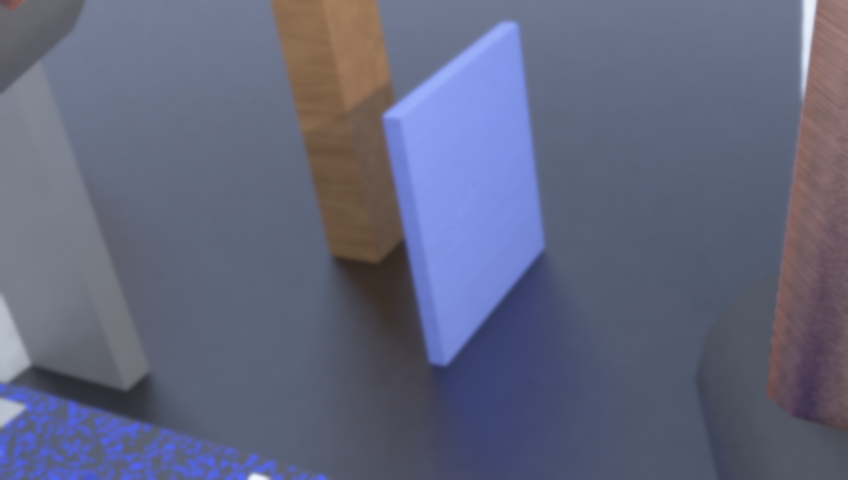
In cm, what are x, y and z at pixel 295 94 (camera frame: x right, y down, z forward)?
(-27.1, -30.7, 222.3)

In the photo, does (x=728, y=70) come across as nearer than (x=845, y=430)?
No

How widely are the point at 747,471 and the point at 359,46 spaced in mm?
1968

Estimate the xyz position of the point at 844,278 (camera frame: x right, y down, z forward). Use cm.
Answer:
(10.0, 0.9, 25.1)

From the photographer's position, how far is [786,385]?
0.282 m

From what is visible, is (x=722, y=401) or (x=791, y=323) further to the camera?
(x=722, y=401)

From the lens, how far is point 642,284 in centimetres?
211.4

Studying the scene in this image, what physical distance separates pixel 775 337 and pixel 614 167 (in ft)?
7.656

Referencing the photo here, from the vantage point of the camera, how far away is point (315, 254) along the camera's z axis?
2.439 metres

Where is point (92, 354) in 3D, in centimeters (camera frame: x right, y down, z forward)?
(-65.0, 22.5, 206.8)

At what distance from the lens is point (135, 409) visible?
6.623ft

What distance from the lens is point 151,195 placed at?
287.7 centimetres

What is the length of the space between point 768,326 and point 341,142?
194.5 centimetres

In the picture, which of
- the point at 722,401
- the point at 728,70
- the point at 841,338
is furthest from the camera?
the point at 728,70

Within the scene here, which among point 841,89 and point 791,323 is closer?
point 841,89

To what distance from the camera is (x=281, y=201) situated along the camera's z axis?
271.4cm

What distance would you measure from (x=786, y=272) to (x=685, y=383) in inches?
63.38

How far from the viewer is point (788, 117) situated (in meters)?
2.668

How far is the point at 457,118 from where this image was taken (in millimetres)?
1895

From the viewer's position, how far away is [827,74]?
9.46 inches

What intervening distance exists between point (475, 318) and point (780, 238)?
66.8cm

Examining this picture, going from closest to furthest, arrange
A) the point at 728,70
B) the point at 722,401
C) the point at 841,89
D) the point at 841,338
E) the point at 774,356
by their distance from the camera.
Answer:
the point at 841,89
the point at 841,338
the point at 774,356
the point at 722,401
the point at 728,70
